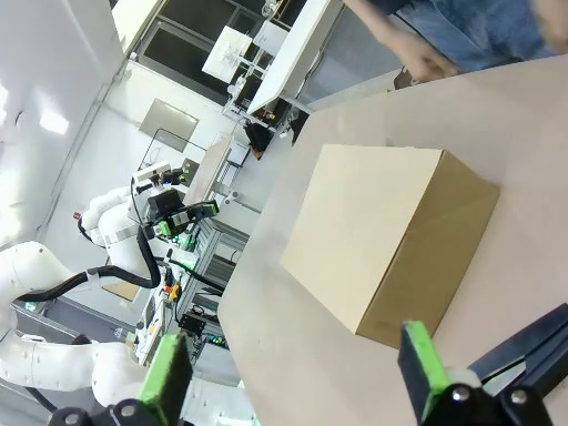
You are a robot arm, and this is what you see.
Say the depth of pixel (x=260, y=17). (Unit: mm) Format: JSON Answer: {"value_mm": 5808}
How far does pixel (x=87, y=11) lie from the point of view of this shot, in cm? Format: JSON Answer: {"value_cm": 318}
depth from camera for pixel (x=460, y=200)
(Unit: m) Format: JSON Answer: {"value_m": 0.35}
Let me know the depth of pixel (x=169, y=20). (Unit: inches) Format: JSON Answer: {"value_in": 219}
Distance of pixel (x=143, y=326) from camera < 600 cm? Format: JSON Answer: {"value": true}
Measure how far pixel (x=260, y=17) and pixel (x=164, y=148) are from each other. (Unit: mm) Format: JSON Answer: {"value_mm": 2549}
